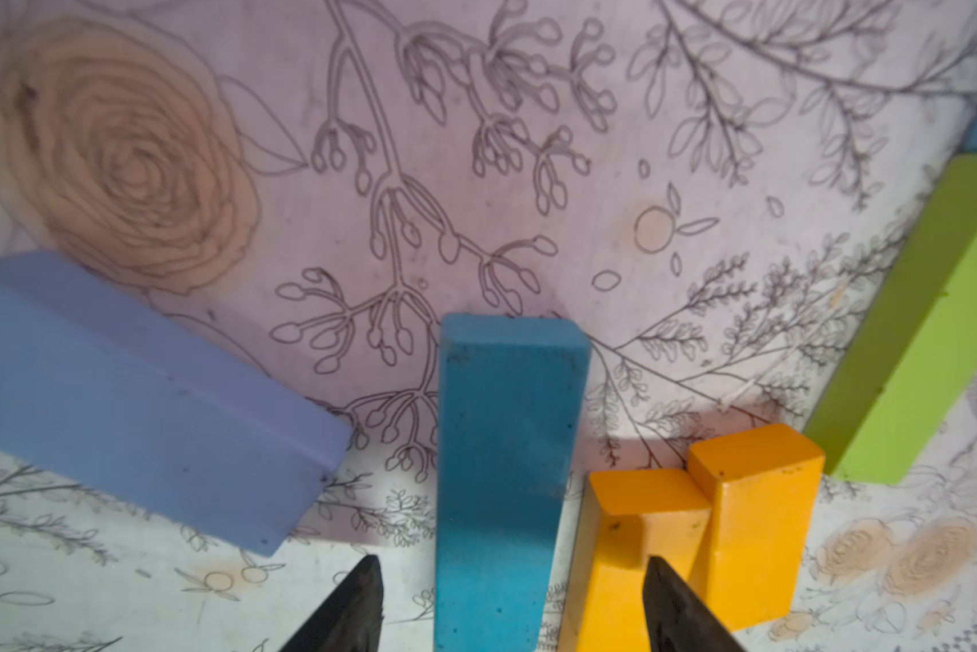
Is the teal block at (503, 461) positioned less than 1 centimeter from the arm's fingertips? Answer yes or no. No
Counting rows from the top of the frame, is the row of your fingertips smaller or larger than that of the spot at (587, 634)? Smaller
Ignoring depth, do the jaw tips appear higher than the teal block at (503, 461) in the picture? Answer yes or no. No
